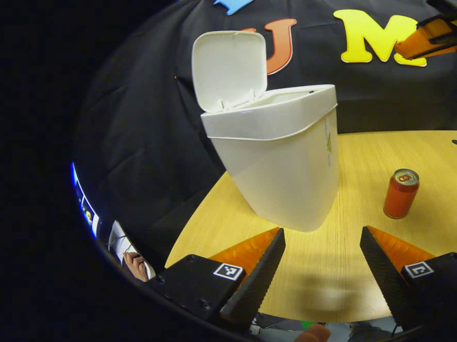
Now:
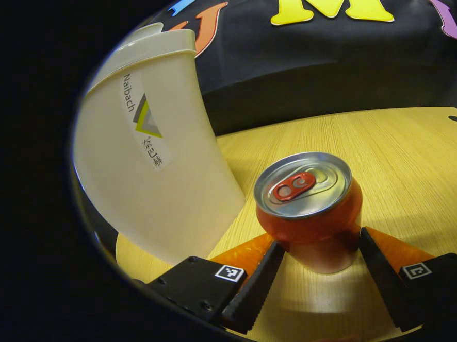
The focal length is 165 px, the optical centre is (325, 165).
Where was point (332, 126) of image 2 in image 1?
[375, 143]
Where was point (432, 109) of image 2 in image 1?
[440, 133]
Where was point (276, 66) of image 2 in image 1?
[341, 95]
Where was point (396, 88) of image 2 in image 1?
[417, 117]
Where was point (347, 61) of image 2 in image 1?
[389, 97]
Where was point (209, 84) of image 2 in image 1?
hidden
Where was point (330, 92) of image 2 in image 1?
[374, 117]
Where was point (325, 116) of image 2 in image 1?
[368, 133]
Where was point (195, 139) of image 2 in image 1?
[333, 153]
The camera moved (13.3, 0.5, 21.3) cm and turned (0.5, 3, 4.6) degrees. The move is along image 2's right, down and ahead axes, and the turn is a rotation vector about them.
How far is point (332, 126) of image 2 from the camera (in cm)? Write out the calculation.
Match in image 1: (375, 143)
Lens distortion: too large to triangulate
Estimated depth ≈ 40.0 cm
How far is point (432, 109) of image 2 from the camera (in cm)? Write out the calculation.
Match in image 1: (440, 133)
Lens distortion: too large to triangulate
Estimated depth ≈ 43.8 cm
